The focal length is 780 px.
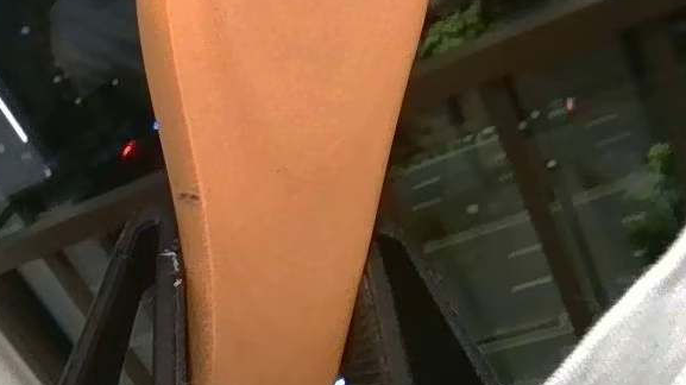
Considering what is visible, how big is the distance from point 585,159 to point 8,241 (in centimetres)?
62.3

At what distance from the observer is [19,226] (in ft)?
3.13

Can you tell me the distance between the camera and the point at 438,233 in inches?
33.18

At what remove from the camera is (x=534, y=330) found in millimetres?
884

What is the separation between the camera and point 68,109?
0.87 meters

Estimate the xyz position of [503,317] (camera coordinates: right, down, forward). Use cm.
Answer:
(17.1, 13.8, 88.5)

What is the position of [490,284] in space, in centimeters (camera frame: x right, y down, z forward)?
(15.3, 9.9, 86.7)

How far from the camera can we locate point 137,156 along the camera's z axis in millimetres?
887

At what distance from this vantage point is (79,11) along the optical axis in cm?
82.1

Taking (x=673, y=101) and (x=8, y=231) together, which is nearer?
(x=673, y=101)

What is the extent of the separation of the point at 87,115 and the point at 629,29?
1.818 feet

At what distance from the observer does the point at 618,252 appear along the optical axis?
32.75 inches

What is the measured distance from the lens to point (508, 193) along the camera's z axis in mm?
814

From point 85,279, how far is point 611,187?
0.58 metres

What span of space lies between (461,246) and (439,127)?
14.4 centimetres

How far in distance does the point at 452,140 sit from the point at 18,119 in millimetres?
504

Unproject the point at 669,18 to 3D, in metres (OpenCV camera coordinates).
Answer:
(0.260, -0.140, 0.705)

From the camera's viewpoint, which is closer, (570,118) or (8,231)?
(570,118)

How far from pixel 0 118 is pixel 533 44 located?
0.60 metres

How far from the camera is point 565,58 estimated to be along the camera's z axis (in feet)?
2.40
